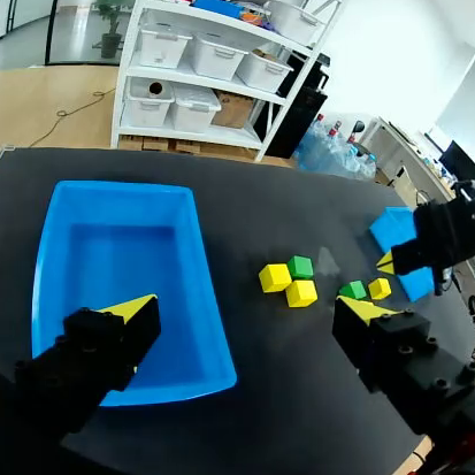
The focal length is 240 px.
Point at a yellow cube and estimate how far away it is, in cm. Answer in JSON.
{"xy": [274, 275], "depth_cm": 31.4}
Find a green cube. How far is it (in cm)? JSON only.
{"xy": [299, 266], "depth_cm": 34.2}
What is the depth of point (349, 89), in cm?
210.3
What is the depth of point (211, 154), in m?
1.685
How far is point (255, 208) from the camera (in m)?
0.429
